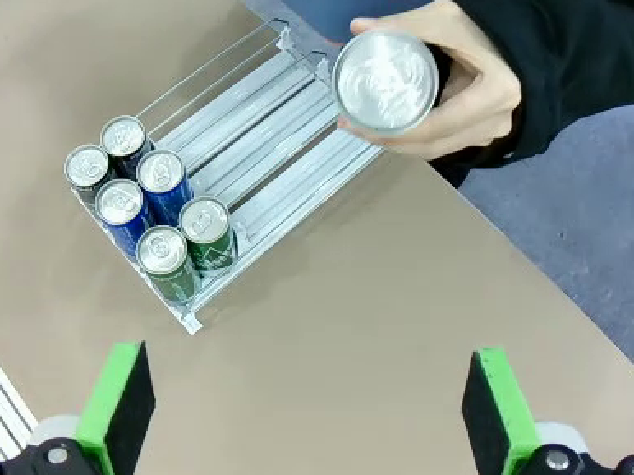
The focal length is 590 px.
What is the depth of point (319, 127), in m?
0.798
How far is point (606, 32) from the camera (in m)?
0.433
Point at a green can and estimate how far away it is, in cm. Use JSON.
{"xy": [206, 225], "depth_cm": 59.1}
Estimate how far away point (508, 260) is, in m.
0.732
